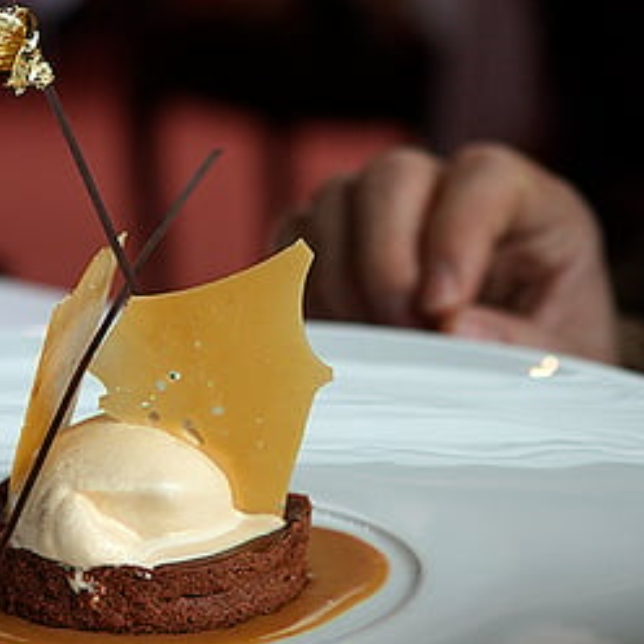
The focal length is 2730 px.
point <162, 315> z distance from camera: 64.2 centimetres.
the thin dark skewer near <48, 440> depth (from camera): 58.3 centimetres.
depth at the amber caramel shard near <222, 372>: 63.7 centimetres.
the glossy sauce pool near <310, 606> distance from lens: 63.0 centimetres.
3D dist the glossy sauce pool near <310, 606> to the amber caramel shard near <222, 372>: 5.8 centimetres.
